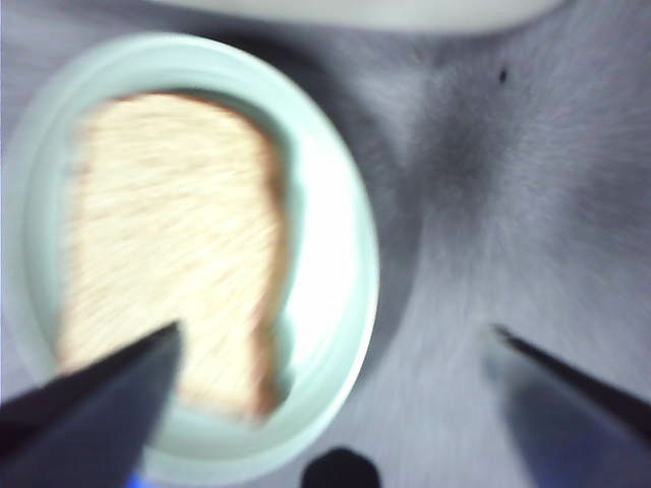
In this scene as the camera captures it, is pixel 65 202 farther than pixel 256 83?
Yes

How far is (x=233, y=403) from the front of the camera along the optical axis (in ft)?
0.657

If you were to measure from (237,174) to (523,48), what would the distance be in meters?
0.116

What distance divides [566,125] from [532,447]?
11.2cm

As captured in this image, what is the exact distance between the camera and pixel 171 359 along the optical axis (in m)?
0.120

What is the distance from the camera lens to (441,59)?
0.567 ft

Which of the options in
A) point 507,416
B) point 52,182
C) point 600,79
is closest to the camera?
point 507,416

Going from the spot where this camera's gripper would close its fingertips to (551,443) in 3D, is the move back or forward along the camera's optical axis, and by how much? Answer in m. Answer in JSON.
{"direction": "back", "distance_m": 0.035}

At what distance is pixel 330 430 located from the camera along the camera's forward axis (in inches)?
8.22

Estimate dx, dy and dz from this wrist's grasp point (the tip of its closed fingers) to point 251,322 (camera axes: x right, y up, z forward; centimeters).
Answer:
(-3.4, -0.8, 5.9)

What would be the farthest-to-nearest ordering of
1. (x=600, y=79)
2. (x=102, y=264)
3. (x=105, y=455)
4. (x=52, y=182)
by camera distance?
(x=52, y=182) > (x=102, y=264) > (x=600, y=79) > (x=105, y=455)

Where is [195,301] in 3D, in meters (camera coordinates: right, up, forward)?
(-0.060, -0.026, 0.199)

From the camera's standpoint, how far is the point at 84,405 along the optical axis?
85 millimetres

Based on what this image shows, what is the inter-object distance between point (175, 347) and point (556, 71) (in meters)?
0.154

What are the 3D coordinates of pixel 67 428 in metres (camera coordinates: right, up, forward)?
(-0.047, -0.033, 0.081)

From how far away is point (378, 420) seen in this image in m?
0.199

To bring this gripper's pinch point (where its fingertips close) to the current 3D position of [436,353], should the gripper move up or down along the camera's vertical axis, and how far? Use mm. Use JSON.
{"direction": "down", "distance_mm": 19}

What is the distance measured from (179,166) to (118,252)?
0.051m

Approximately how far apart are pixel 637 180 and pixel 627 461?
113 millimetres

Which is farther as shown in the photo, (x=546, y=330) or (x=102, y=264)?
(x=102, y=264)

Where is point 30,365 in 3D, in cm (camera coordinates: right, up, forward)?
(-17.9, -7.3, 27.2)

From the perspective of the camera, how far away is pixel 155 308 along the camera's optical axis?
0.676ft

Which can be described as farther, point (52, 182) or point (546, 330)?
point (52, 182)

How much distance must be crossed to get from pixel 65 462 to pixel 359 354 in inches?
4.40

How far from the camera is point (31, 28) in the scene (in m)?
0.240

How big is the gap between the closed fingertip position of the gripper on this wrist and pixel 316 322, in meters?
0.069

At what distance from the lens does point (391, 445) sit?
198 millimetres
